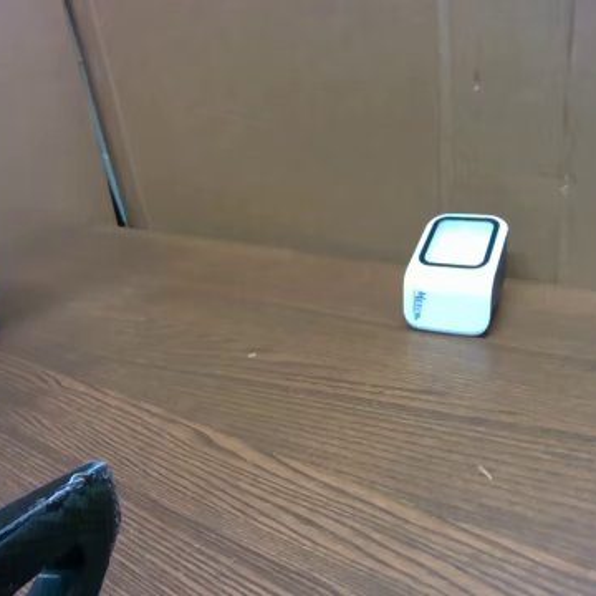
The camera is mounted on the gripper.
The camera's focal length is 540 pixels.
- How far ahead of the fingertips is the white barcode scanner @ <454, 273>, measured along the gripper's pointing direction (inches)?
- About 16.3 in along the axis.
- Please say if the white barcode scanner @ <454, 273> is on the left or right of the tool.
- Right.
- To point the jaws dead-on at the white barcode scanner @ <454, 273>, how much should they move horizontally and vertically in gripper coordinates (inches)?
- Move the gripper 2.9 in right and 5.0 in down.
